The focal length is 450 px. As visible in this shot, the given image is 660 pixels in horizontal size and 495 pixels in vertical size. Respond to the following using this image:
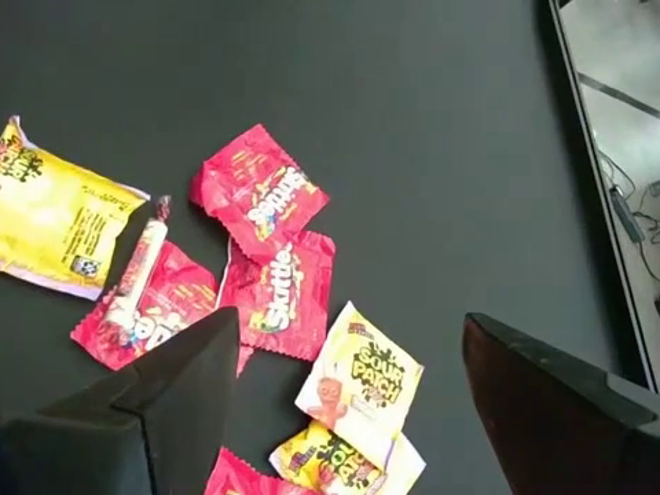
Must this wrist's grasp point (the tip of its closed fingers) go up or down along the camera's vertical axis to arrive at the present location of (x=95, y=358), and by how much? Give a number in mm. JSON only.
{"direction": "down", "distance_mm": 35}

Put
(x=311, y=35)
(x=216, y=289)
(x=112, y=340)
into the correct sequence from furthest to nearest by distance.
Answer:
(x=311, y=35), (x=216, y=289), (x=112, y=340)

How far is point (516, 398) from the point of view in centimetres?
8.3

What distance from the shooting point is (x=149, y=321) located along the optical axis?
22.8 cm

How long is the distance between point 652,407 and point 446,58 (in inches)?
17.06

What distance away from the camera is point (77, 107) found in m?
0.247

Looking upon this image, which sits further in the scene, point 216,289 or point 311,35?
point 311,35

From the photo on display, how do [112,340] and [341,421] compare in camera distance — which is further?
[341,421]

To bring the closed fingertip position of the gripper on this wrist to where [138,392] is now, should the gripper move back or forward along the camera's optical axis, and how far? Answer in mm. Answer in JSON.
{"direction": "back", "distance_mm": 44}

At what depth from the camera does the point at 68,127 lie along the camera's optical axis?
0.242 metres

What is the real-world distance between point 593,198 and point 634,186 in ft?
7.847

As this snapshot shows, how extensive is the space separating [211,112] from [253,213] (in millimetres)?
77

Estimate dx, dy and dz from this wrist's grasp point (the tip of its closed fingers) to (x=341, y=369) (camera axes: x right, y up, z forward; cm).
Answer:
(0.0, -5.5, 16.2)

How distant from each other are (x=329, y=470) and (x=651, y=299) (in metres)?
2.451

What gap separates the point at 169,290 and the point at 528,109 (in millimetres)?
423

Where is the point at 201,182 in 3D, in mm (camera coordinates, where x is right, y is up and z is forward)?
(-77, 39, 263)

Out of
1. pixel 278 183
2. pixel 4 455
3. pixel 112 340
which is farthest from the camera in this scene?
pixel 278 183

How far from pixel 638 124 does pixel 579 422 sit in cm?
325.8

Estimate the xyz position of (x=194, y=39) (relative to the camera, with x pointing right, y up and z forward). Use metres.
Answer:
(-0.092, 0.142, 0.300)

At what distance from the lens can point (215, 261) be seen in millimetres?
262

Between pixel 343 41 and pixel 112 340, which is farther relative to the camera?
pixel 343 41

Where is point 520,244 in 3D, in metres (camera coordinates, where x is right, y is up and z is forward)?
(0.172, 0.003, 0.410)

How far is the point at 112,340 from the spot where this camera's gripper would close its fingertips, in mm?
158

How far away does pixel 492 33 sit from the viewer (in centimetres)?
49.2

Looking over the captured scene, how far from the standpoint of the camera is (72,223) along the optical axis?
21.6 cm

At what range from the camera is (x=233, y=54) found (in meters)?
0.312

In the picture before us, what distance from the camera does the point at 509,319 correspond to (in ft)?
1.224
